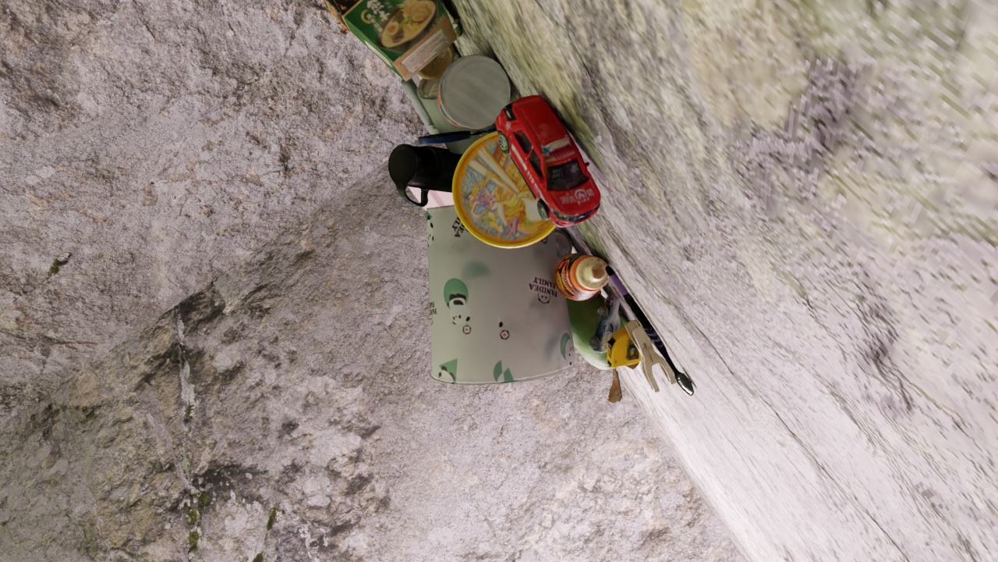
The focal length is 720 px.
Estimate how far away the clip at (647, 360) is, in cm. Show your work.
Edges: (624, 325), (659, 389)
Physical size ≈ 9.9 cm
Apparent size = sqrt((659 - 624)^2 + (389 - 325)^2) = 73 px
Distance from the camera = focal length * physical size / apparent size = 720 * 9.9 / 73 = 97.6 cm
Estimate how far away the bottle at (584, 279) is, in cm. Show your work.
Edges: (553, 275), (608, 275)
Physical size ≈ 7.3 cm
Apparent size = 608 - 553 = 55 px
Distance from the camera = focal length * physical size / apparent size = 720 * 7.3 / 55 = 95.6 cm
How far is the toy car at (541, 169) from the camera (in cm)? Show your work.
Edges: (512, 101), (584, 221)
Physical size ≈ 11.6 cm
Apparent size = sqrt((584 - 512)^2 + (221 - 101)^2) = 140 px
Distance from the camera = focal length * physical size / apparent size = 720 * 11.6 / 140 = 59.7 cm
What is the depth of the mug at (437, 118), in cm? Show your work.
Edges: (401, 81), (482, 135)
Physical size ≈ 14.0 cm
Apparent size = sqrt((482 - 401)^2 + (135 - 81)^2) = 97 px
Distance from the camera = focal length * physical size / apparent size = 720 * 14.0 / 97 = 103.9 cm
